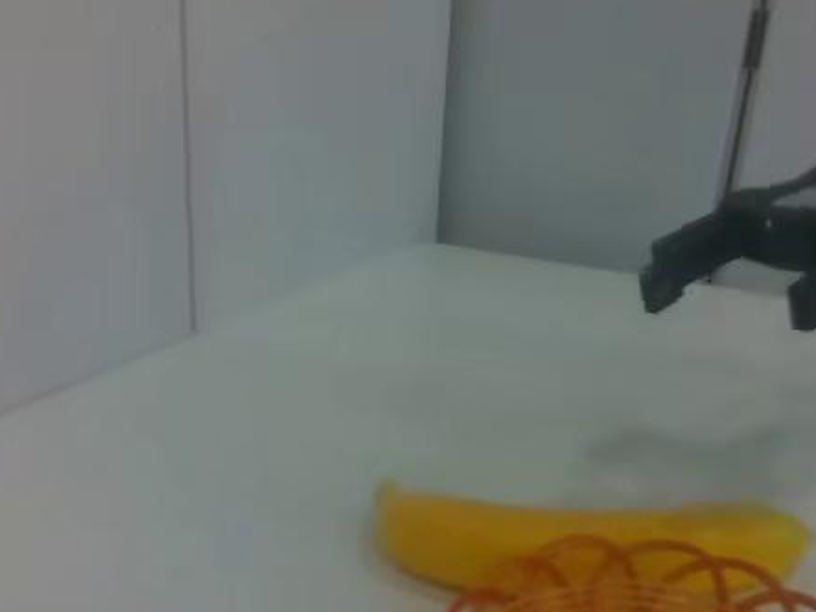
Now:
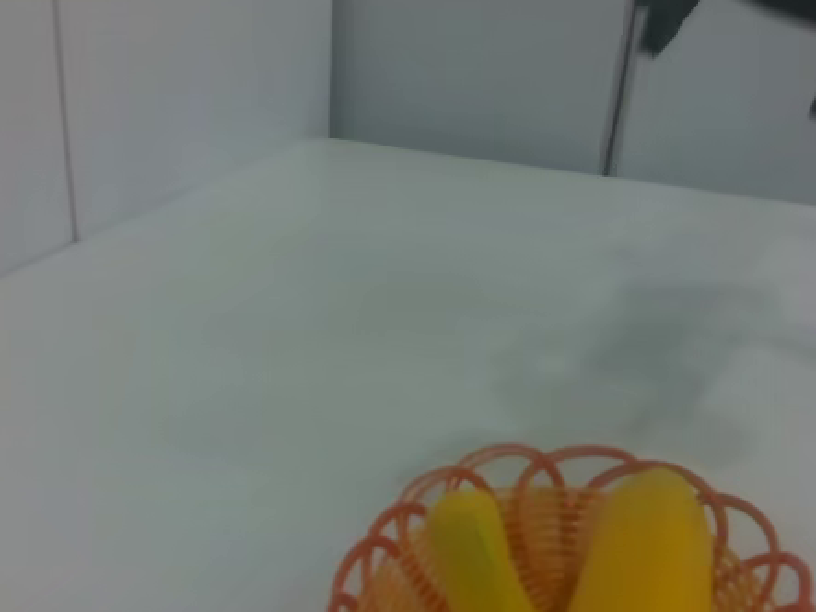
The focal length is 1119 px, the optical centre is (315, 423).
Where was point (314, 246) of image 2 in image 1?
[413, 343]
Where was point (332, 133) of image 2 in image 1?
[439, 236]
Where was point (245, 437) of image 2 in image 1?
[340, 522]
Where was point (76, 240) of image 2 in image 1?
[194, 331]
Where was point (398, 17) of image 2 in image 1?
[502, 130]
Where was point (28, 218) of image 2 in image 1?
[149, 314]
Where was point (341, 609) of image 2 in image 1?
out of view
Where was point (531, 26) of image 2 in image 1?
[631, 139]
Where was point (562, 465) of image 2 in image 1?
[637, 558]
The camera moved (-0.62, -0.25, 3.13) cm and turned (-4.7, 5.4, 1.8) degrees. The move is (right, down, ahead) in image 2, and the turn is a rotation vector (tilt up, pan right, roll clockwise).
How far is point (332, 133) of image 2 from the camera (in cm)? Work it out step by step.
Match in image 1: (439, 236)
Lens distortion: small
Without the rotation = (439, 236) rotated by (4.7, -5.4, -1.8) degrees = (327, 139)
Parallax in y = 139 - 133 = 6 px, too small to triangulate
Estimated depth ≈ 98.3 cm
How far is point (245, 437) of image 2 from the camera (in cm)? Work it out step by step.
Match in image 1: (340, 522)
Lens distortion: small
Without the rotation = (340, 522) rotated by (4.7, -5.4, -1.8) degrees = (236, 431)
Parallax in x = 236 - 245 = -9 px, too small to triangulate
Estimated depth ≈ 49.0 cm
